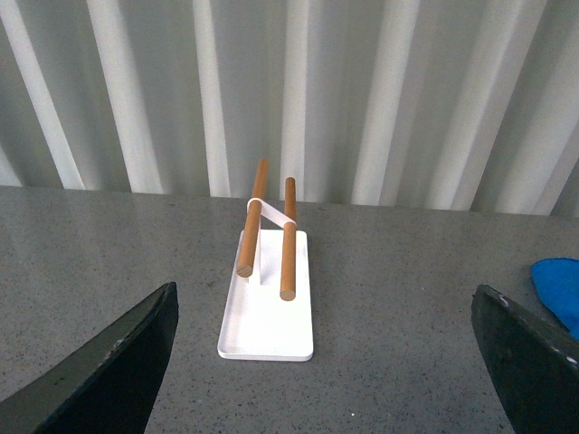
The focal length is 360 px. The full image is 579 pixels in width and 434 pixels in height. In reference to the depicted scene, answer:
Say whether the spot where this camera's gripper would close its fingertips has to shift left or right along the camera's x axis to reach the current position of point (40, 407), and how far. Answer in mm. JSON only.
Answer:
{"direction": "left", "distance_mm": 49}

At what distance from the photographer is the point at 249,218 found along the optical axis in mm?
384

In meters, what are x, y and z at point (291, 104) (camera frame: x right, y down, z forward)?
(0.004, -0.200, 0.613)

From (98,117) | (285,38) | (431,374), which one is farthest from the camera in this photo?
(98,117)

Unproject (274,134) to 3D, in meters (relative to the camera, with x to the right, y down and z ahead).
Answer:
(-0.027, -0.163, 0.668)

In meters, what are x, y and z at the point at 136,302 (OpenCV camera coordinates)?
(-0.197, 0.103, 0.462)

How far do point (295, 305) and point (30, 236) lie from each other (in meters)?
0.454

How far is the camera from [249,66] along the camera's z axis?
600 millimetres

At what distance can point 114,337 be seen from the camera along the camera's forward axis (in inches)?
2.94

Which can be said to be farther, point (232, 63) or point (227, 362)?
point (232, 63)

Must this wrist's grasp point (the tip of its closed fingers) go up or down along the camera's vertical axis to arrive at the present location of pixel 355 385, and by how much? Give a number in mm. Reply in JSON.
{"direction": "down", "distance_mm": 148}

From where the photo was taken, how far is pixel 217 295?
1.578ft

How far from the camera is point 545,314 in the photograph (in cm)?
47.8

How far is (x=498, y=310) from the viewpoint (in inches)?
3.47

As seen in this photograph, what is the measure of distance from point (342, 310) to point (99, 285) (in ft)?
1.078

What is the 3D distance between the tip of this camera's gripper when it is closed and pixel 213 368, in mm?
325

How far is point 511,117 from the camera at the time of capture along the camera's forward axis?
2.093 feet

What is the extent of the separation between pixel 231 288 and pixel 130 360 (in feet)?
1.352

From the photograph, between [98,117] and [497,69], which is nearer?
[497,69]

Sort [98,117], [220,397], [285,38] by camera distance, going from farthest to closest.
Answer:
[98,117]
[285,38]
[220,397]

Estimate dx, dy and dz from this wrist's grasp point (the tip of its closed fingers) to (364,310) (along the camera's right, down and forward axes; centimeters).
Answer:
(8.8, 9.3, 36.6)

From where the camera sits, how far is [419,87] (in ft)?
1.963

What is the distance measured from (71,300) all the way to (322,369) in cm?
33.1

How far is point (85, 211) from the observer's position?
2.169 feet

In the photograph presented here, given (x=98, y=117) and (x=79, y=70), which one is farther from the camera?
(x=98, y=117)

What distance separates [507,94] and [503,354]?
65.1cm

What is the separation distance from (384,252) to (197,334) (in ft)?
1.039
